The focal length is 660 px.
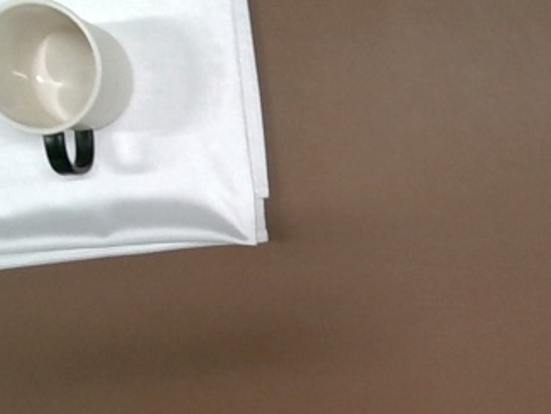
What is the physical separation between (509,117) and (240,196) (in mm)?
238

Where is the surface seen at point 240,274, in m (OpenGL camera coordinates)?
(-0.030, -0.061, -0.585)

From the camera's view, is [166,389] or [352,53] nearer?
[352,53]

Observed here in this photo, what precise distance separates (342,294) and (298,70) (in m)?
0.20

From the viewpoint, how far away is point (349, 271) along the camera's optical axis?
22.54 inches

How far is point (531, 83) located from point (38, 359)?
502 millimetres

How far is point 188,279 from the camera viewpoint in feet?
1.94

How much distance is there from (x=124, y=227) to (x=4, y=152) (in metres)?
0.12

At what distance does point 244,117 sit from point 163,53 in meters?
0.09

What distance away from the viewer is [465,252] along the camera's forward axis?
1.831 feet

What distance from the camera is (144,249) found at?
586 millimetres

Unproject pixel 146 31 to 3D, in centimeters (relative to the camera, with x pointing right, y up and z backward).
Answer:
(-10.5, 14.5, -57.5)

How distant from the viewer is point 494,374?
0.56 m

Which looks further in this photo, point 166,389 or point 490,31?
point 166,389

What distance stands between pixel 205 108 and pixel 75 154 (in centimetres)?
11.9

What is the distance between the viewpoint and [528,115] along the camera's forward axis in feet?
1.78

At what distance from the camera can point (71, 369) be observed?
0.61 meters

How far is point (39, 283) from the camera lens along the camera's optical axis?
609mm

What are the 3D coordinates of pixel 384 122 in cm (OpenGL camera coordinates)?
(9.3, 7.1, -55.8)

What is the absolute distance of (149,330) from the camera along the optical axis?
1.969 ft

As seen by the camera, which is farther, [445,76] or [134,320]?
[134,320]
